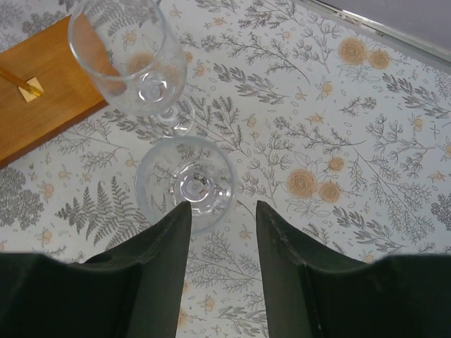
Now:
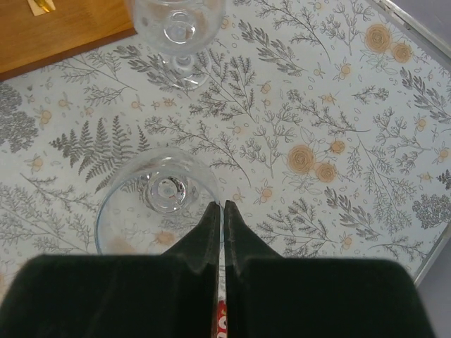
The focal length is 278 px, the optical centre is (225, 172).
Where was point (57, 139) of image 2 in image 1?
[62, 209]
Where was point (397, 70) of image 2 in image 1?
[379, 77]
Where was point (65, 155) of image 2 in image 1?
[71, 224]
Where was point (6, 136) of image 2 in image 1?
[15, 215]
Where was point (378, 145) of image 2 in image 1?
[378, 154]
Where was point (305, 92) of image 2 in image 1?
[291, 117]
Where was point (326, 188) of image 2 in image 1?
[334, 208]
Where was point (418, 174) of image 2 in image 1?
[428, 175]
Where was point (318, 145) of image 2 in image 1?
[315, 166]
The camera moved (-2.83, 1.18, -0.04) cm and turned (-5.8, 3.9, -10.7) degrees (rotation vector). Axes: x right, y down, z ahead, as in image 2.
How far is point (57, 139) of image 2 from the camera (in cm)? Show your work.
In image 1: (62, 209)
Lens distortion: small
With the camera's turn undone = (62, 209) rotated by (5.8, -3.9, 10.7) degrees = (34, 148)
Shift in x = 34 - 57 = -23 px
Pixels from centre = 34 - 225 = -191 px
Depth = (focal length * move right - pixels from centre * move ahead) / shift = (278 * (-2.83) - (-191) * (-0.04)) / (-23) = (-786.74 - 7.64) / (-23) = -794.38 / (-23) = 34.5 cm
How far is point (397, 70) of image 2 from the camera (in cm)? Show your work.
In image 1: (379, 77)
Lens distortion: small
With the camera's turn undone = (379, 77) rotated by (5.8, -3.9, 10.7) degrees = (377, 78)
Shift in x = 377 - 397 = -20 px
Pixels from centre = 377 - 225 = 152 px
Depth = (focal length * move right - pixels from centre * move ahead) / shift = (278 * (-2.83) - 152 * (-0.04)) / (-20) = (-786.74 - (-6.08)) / (-20) = -780.66 / (-20) = 39.0 cm
